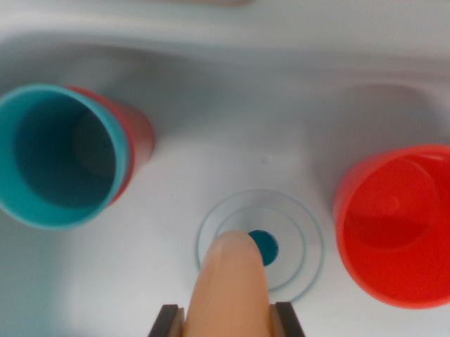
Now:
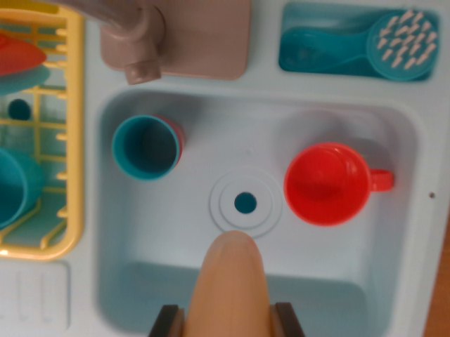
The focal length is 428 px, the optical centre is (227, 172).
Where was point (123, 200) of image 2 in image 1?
[41, 249]
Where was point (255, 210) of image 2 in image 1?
[276, 260]
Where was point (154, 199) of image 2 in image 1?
[101, 243]
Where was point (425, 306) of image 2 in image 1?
out of view
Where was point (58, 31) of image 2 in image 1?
out of view
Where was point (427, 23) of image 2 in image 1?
out of view
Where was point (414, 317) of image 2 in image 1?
out of view
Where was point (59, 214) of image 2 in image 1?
out of view
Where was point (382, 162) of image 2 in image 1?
out of view
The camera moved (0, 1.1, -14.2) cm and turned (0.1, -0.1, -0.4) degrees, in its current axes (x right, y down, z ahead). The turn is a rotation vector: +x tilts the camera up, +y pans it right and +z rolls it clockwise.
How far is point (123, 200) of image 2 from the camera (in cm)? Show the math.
Same point in image 1: (41, 249)
Lens distortion: small
With the camera's turn undone = (41, 249) rotated by (-0.1, 0.1, 0.4) degrees = (41, 248)
Parallax in x = 41 − 123 = -82 px
Pixels from centre = 41 − 227 = -186 px
Depth = (focal length × move right − pixels from centre × move ahead) / parallax = (428 × 0 − (-186) × (-14.2)) / (-82) = (0 − 2641.2) / (-82) = -2641.2 / (-82) = 32.2 cm
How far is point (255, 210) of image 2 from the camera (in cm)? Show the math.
Same point in image 1: (276, 260)
Lens distortion: small
With the camera's turn undone = (276, 260) rotated by (-0.1, 0.1, 0.4) degrees = (276, 261)
Parallax in y = 261 − 210 = 51 px
Pixels from centre = 261 − 172 = 89 px
Depth = (focal length × move down − pixels from centre × move ahead) / parallax = (428 × 1.1 − 89 × (-14.2)) / 51 = (470.8 − (-1263.8)) / 51 = 1734.6 / 51 = 34.0 cm
